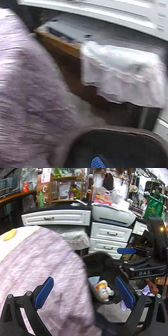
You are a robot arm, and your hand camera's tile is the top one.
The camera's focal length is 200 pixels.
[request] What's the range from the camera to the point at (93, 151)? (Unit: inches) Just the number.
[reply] 16
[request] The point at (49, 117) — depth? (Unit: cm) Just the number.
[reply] 38
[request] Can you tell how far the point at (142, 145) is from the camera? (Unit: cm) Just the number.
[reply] 36
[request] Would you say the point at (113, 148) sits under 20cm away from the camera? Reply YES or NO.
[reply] NO
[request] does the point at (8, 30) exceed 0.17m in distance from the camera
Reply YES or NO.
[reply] YES
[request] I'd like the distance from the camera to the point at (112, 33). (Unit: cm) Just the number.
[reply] 85
